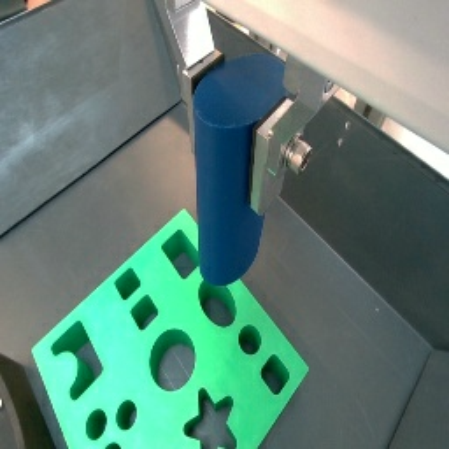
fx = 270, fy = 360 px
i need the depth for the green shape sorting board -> 0.347 m
